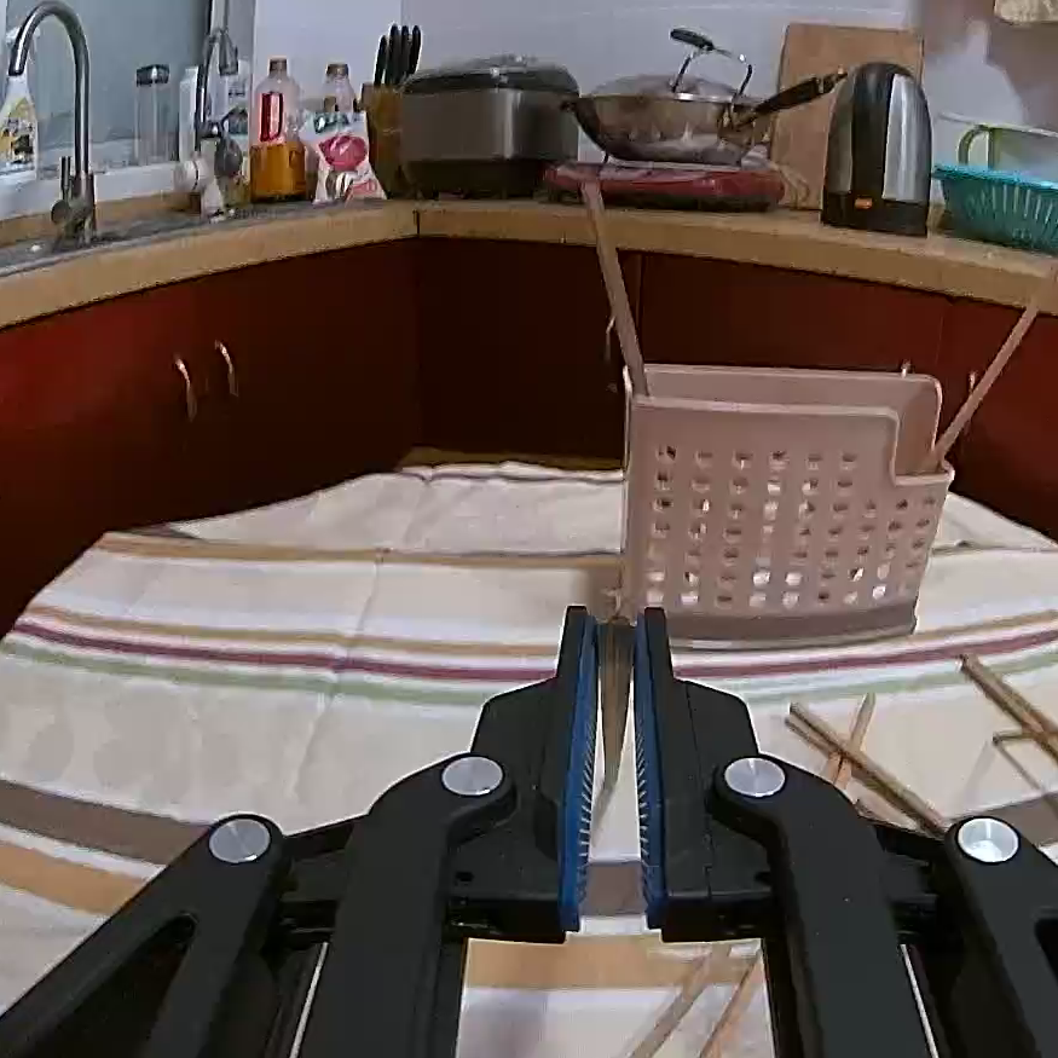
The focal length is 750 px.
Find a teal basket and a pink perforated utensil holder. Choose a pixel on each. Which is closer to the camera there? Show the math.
Teal basket: at (988, 204), depth ≈ 92.6 cm
Pink perforated utensil holder: at (786, 499), depth ≈ 37.5 cm
Compare the depths: 37.5 < 92.6
Closer: pink perforated utensil holder
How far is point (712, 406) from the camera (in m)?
0.35
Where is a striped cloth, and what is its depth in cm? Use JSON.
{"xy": [289, 658], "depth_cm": 37.5}
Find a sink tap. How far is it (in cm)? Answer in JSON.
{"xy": [74, 215], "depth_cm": 86.8}
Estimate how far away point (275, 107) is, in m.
1.12
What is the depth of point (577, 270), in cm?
91.9
